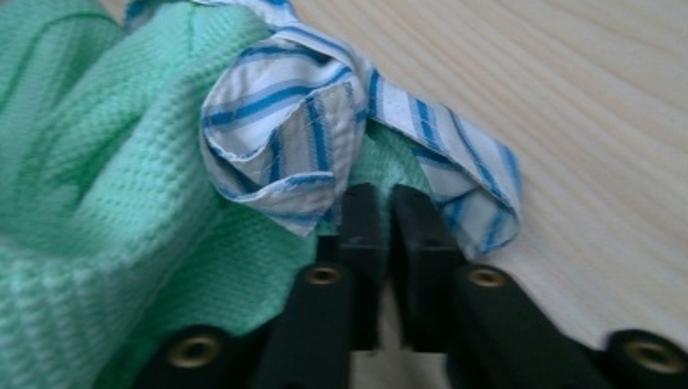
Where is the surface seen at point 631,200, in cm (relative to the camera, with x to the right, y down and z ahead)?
(8.7, 0.2, 11.4)

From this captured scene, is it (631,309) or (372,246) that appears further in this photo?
(631,309)

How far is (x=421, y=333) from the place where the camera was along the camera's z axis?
0.075 meters

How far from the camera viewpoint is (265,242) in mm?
95

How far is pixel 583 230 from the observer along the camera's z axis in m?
0.112

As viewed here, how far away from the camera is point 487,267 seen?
0.233ft

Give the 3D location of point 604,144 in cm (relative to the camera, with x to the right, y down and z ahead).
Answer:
(8.5, -1.6, 12.2)

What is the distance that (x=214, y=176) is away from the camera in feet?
0.280

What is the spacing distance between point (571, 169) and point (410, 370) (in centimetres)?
7.9

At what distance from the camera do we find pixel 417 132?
97 mm

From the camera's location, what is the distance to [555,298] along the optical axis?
105 millimetres

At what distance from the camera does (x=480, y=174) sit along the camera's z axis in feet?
0.305

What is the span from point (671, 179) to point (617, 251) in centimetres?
3.1

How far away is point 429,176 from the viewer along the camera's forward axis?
97 mm

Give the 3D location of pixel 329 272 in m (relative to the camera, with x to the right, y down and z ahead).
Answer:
(-0.003, 0.014, 0.070)

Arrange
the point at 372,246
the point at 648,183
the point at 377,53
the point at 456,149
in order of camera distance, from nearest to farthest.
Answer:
the point at 372,246, the point at 456,149, the point at 648,183, the point at 377,53

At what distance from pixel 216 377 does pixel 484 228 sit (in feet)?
0.221

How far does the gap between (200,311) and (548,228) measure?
0.325ft

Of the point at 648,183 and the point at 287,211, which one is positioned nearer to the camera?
the point at 287,211

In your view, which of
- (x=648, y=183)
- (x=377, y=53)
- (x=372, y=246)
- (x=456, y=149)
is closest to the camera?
(x=372, y=246)

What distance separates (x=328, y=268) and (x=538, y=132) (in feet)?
0.308

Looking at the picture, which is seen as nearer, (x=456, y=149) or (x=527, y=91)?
(x=456, y=149)

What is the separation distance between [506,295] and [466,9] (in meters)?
0.128
